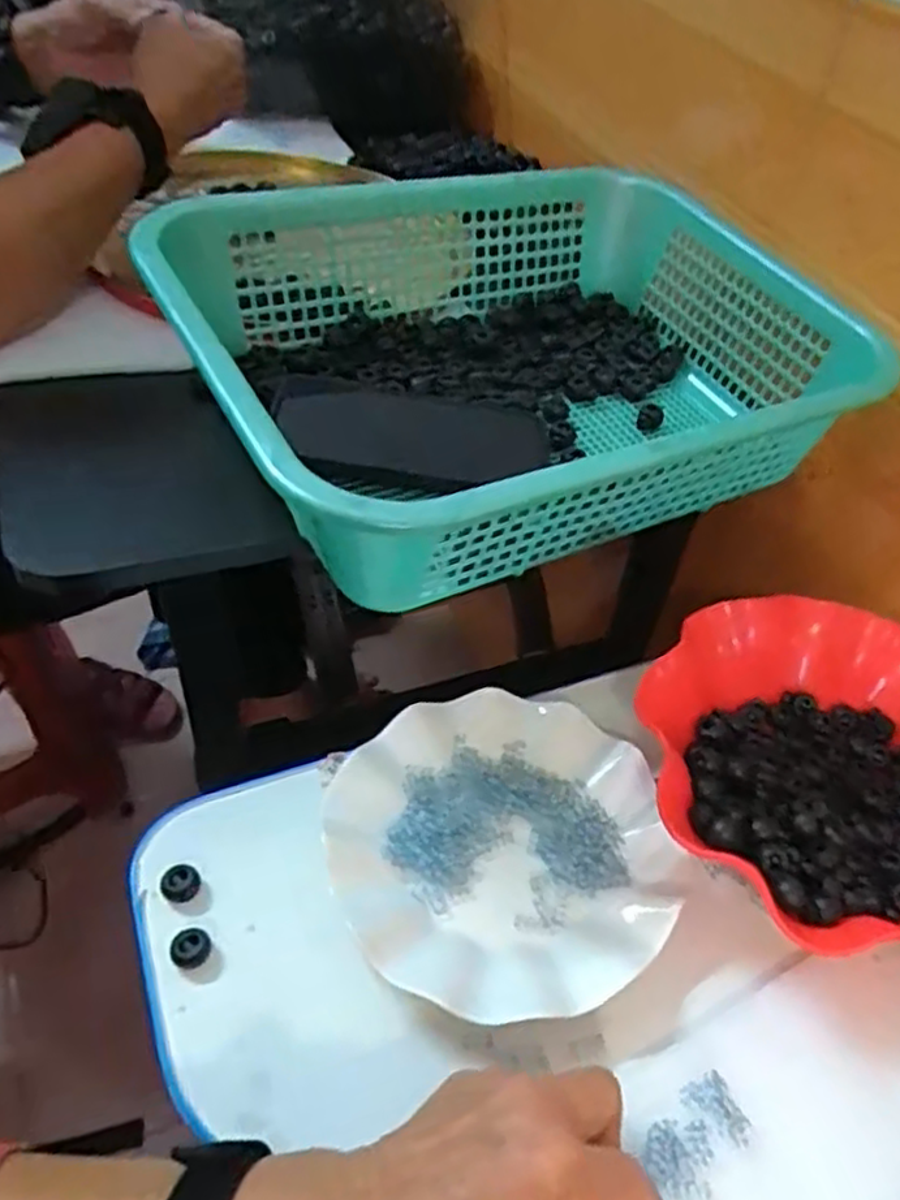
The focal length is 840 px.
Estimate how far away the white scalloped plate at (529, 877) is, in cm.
44.4
